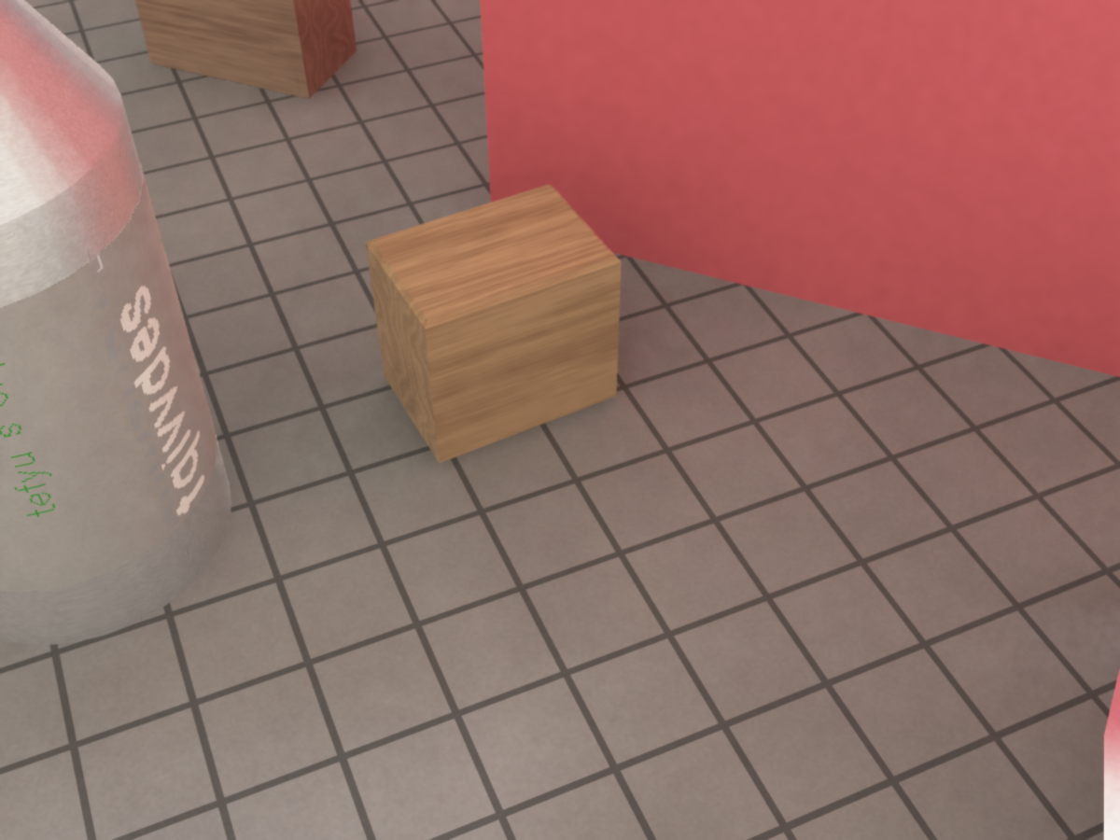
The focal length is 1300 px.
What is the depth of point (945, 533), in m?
0.24
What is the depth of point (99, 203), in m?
0.18
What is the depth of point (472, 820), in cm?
19.9
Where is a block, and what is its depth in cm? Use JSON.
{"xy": [497, 319], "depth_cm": 23.3}
